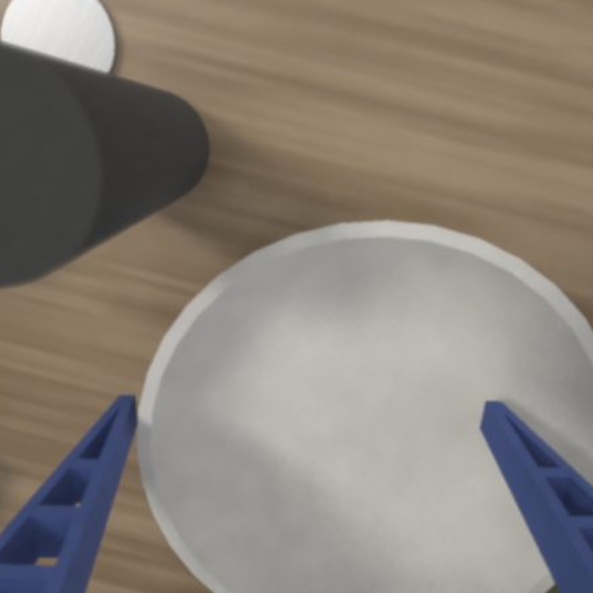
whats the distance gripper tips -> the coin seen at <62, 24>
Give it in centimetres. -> Roughly 10.1 centimetres
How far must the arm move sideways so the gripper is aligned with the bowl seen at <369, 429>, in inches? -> Right: 0.6 inches
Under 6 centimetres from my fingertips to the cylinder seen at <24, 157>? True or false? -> False
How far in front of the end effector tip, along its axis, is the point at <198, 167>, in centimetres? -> Roughly 1.4 centimetres
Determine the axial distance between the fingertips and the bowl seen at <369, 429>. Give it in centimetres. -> Roughly 0.9 centimetres
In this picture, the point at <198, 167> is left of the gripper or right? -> Left
